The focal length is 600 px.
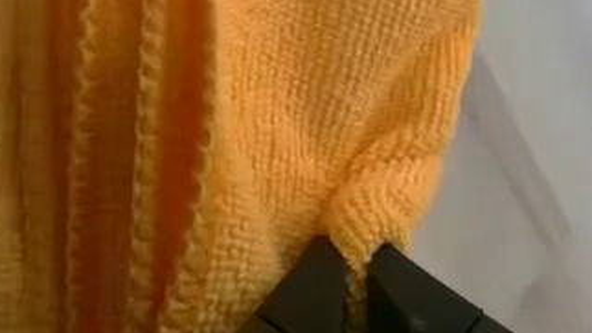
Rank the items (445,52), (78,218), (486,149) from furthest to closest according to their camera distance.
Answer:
(486,149)
(445,52)
(78,218)

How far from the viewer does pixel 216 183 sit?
0.328 ft

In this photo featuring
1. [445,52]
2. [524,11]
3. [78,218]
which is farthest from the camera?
[524,11]

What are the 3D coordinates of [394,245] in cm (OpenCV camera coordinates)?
(1.7, 1.3, 10.1)

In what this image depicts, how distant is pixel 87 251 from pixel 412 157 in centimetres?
6.1

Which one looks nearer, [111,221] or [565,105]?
[111,221]

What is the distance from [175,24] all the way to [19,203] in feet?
0.128

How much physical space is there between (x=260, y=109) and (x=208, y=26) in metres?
0.018

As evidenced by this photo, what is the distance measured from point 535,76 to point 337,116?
0.102m

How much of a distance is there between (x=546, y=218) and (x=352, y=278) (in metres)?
0.113

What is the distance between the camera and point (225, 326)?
0.096 m

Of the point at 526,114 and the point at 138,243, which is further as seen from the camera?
the point at 526,114

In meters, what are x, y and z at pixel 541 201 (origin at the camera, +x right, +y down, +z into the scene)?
(0.075, 0.011, 0.181)

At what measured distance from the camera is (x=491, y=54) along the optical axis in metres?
0.176

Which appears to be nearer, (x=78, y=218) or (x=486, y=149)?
(x=78, y=218)

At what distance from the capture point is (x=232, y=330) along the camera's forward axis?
0.317 ft

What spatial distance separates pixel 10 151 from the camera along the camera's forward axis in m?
0.094

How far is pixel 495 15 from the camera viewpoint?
179 millimetres

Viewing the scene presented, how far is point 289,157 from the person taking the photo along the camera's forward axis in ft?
0.365

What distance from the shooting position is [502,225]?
168 mm

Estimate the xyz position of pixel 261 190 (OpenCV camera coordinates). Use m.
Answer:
(-0.006, 0.004, 0.107)

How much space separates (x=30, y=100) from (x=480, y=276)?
0.119 meters

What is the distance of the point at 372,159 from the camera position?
0.113 m
